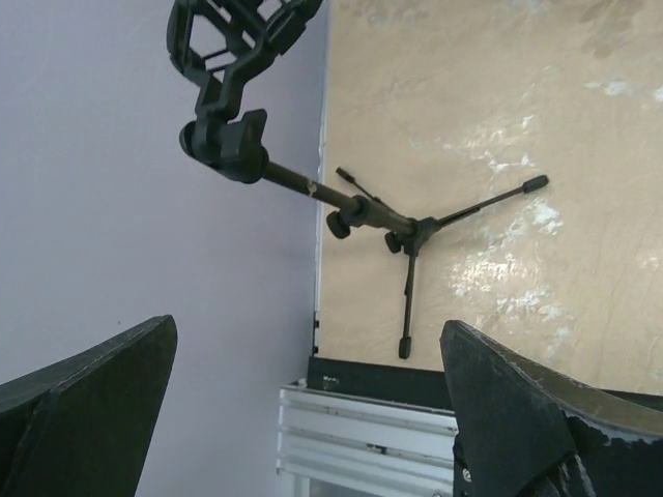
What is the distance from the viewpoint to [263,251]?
0.474m

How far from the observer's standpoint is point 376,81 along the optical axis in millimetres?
496

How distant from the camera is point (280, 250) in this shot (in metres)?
0.498

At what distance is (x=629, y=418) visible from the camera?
0.066m

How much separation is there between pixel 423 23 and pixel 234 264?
1.058 ft

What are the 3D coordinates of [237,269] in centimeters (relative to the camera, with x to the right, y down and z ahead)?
(-9.3, 2.1, 44.2)

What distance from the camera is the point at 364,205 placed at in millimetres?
315

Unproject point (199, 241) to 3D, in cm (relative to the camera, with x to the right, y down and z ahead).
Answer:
(-11.8, -0.6, 39.9)

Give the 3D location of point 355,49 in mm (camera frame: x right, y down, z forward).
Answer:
(28, -229, 513)

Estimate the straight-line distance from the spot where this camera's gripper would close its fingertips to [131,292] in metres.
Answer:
0.239

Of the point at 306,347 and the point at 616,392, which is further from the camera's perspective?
the point at 306,347

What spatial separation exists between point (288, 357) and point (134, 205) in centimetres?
25.8

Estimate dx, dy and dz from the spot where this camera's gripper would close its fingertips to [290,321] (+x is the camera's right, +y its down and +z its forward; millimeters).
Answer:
(-40, 59, 368)

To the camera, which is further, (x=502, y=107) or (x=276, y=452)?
(x=276, y=452)

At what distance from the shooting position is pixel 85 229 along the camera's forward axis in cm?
30.6

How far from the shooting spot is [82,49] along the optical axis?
0.304m

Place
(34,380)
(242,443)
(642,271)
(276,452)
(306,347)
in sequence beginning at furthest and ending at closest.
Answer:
(306,347) > (276,452) > (242,443) > (642,271) > (34,380)

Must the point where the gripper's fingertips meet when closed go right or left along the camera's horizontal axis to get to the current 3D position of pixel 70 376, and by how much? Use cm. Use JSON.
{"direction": "left", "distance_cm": 4.4}

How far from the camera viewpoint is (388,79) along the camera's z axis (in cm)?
49.0

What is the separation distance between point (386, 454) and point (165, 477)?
21.2 centimetres

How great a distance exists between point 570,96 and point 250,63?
0.333m

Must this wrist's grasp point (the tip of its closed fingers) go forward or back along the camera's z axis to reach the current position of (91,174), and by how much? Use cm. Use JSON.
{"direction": "forward", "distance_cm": 16.2}

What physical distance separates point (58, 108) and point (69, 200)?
0.060 metres

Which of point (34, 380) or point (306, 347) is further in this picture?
point (306, 347)

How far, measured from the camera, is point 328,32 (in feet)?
1.752

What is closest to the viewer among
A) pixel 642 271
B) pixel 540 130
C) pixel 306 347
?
pixel 642 271

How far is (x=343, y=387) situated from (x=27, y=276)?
0.325 metres
